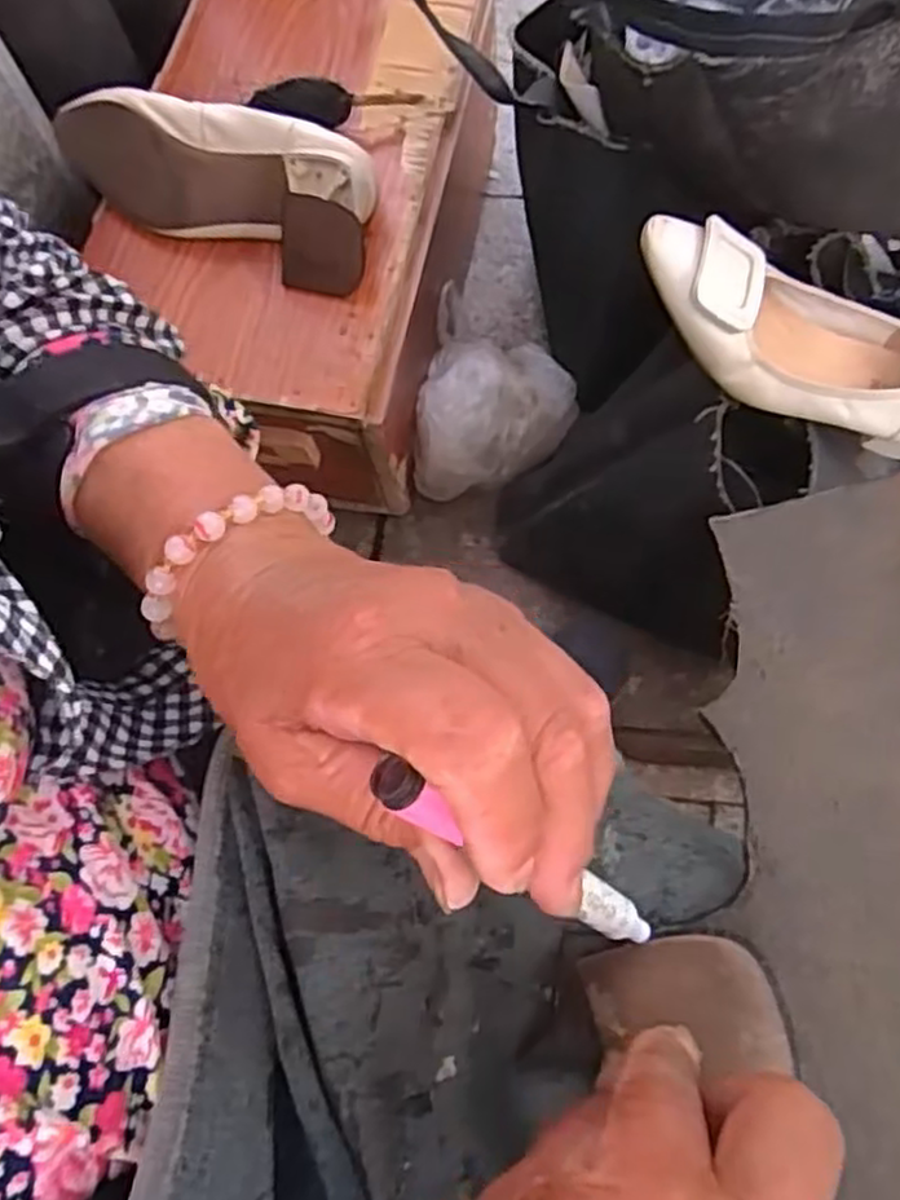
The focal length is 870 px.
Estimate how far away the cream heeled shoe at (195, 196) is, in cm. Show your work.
Edges: (57, 114), (367, 229)
Actual size parallel to the image plane ~ 23.8 cm
Size in pixels = sqrt((367 - 57)**2 + (229 - 114)**2) = 331 px
Depth = focal length * actual size / size in pixels = 870 * 23.8 / 331 = 62.6 cm
